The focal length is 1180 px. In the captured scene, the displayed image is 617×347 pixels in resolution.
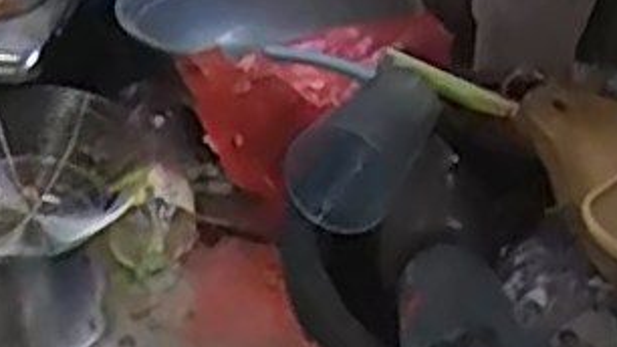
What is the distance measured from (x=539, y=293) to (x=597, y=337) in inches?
3.60

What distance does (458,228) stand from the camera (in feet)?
2.381

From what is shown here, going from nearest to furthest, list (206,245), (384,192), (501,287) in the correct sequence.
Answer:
(501,287)
(384,192)
(206,245)

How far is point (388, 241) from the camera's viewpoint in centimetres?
75.9

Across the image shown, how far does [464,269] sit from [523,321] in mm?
50

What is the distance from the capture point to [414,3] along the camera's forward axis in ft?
4.235

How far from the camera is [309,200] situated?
821 mm

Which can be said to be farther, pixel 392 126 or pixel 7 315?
pixel 7 315

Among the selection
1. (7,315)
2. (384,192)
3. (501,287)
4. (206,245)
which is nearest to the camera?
(501,287)

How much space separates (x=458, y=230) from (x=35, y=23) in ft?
1.747

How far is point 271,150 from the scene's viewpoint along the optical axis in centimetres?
105.6

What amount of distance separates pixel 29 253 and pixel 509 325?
408 mm

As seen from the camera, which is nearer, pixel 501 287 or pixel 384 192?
pixel 501 287

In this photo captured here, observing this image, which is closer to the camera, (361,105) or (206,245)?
(361,105)

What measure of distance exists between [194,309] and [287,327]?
8.5 centimetres

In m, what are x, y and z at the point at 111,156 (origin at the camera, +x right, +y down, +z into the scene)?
(-0.193, -0.017, 1.169)

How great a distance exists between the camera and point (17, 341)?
0.975m

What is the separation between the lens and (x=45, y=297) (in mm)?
933

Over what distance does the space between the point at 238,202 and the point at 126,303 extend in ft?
0.565

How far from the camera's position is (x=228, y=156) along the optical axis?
1.078m

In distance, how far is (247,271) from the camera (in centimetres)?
111.2

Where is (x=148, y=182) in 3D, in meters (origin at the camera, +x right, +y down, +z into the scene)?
(-0.138, 0.007, 1.029)

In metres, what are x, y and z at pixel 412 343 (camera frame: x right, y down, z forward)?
(0.058, 0.095, 0.667)
